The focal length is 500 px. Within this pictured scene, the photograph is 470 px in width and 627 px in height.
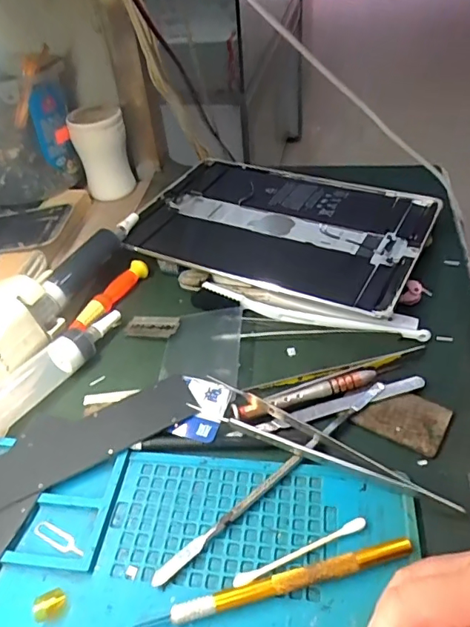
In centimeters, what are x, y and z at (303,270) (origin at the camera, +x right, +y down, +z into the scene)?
(5.8, -3.6, 42.1)

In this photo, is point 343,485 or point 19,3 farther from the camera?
point 19,3

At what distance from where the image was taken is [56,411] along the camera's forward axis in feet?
1.065

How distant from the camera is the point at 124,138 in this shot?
0.515 meters

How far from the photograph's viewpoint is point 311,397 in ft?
1.013

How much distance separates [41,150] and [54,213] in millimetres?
64

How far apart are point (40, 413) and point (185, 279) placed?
0.149 m

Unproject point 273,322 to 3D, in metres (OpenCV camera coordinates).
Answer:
(0.028, 0.007, 0.365)

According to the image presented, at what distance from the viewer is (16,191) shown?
499mm

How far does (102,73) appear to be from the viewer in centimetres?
52.7

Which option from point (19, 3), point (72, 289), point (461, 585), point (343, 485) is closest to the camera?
point (461, 585)

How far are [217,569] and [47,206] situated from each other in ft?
1.223

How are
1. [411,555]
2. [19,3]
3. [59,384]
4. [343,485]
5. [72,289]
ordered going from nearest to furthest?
[411,555], [343,485], [59,384], [72,289], [19,3]

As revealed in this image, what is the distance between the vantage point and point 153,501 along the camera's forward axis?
27.5 cm

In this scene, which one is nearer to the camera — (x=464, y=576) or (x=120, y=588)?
(x=464, y=576)

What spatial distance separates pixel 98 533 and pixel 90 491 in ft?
0.084

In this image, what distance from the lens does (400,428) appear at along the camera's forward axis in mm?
292

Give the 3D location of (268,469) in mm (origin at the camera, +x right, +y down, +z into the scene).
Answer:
(19, 88, 281)

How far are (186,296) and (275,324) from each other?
79mm

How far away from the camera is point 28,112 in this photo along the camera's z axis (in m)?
0.451

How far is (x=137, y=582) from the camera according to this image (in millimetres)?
244

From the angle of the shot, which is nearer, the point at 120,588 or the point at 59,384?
the point at 120,588

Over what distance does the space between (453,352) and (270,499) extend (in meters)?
0.160
